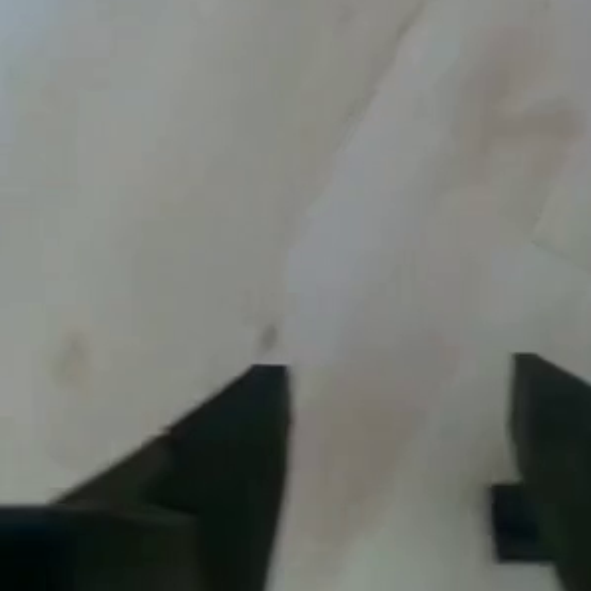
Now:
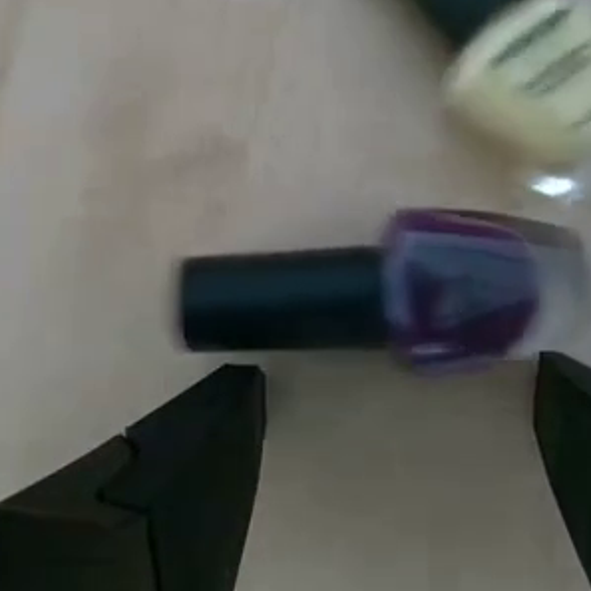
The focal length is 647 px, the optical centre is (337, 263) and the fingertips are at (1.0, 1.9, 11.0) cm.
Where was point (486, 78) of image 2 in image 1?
out of view
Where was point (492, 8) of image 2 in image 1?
out of view
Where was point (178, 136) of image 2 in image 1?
[532, 103]
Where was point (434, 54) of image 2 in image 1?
out of view
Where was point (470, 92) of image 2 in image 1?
out of view
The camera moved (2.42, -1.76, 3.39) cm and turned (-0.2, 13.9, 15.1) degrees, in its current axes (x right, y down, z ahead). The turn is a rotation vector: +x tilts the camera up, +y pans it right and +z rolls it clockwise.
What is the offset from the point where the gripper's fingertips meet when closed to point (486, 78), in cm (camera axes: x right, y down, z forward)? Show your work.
Match in image 1: out of view, so can't triangulate
Depth by eye ~ 9.8 cm
Right of the camera = (x - centre x) * depth / focal length = (486 - 337) * 9.8 / 647 = 2.3 cm
Down from the camera = (y - centre y) * depth / focal length = (78 - 263) * 9.8 / 647 = -2.8 cm
Offset = (right, down, depth) - fingertips = (2.3, -2.8, 9.8) - (1.0, 1.9, 11.0) = (1.3, -4.7, -1.2) cm
If I closed now, would that point be between the fingertips? no
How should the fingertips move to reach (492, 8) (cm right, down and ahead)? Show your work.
Match in image 1: out of view, so can't triangulate
Depth by eye ~ 9.7 cm
Right of the camera = (x - centre x) * depth / focal length = (492 - 337) * 9.7 / 647 = 2.3 cm
Down from the camera = (y - centre y) * depth / focal length = (8 - 263) * 9.7 / 647 = -3.8 cm
Offset = (right, down, depth) - fingertips = (2.3, -3.8, 9.7) - (1.0, 1.9, 11.0) = (1.3, -5.7, -1.3) cm
If I closed now, would that point be between the fingertips? no
